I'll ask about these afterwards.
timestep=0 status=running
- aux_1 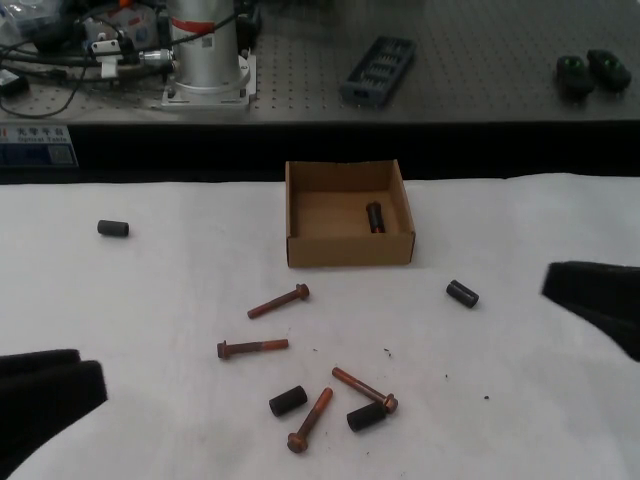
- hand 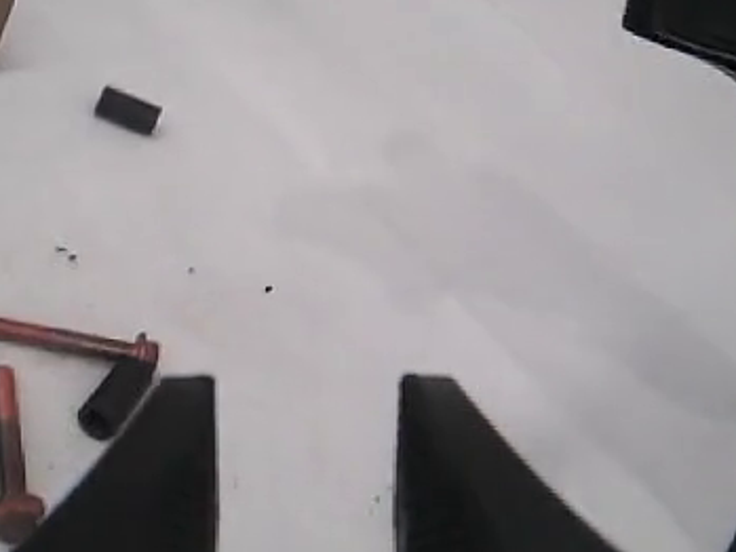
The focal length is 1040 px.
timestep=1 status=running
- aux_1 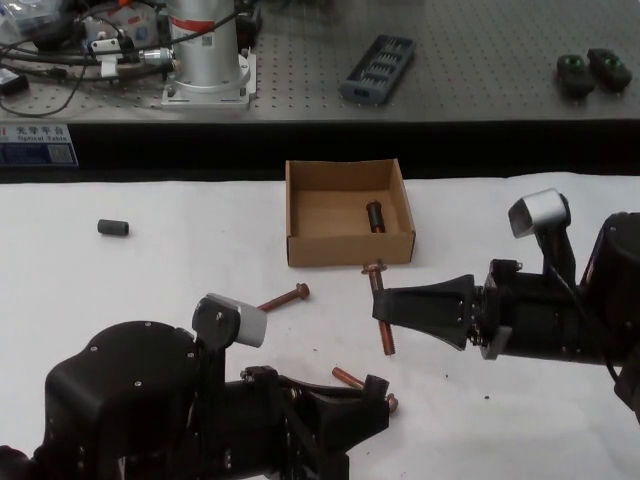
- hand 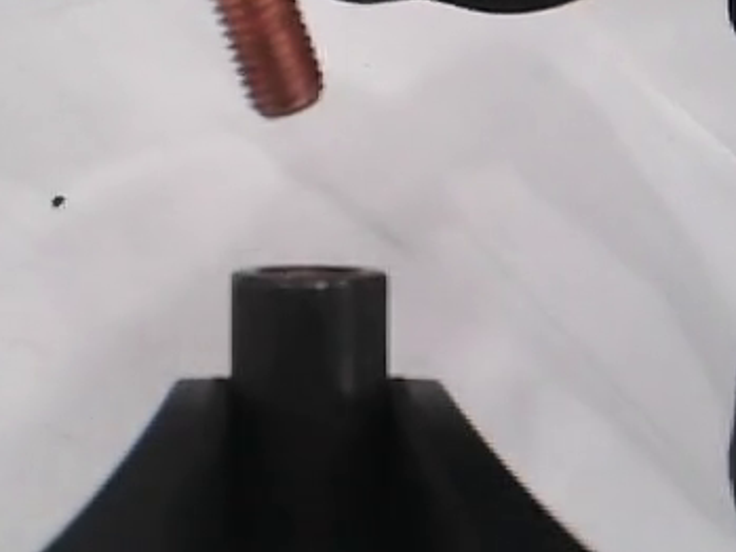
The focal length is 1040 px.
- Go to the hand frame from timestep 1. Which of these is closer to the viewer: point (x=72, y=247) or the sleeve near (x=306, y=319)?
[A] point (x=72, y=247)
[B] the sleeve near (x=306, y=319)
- B
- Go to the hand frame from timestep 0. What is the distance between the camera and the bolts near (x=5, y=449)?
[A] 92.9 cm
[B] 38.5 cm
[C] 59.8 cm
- B
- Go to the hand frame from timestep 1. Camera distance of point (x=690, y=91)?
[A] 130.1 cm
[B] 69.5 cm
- B
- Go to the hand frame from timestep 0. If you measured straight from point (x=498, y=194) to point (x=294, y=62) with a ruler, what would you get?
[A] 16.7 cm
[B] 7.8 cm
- A
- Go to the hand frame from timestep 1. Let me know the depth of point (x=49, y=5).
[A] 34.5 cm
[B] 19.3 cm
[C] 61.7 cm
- A
